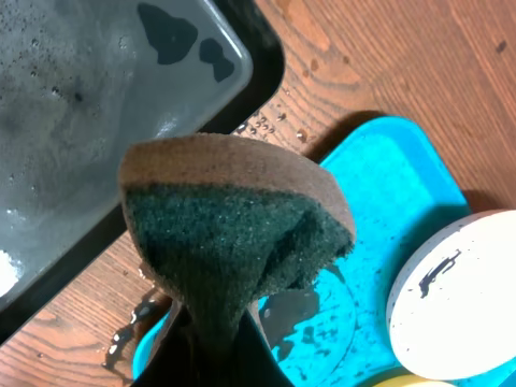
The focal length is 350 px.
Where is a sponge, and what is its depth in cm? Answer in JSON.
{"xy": [238, 216], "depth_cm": 6.8}
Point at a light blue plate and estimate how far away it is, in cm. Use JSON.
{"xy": [402, 194], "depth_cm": 29.8}
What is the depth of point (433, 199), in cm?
30.7
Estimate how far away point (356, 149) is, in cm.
27.5
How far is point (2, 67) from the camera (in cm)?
20.0
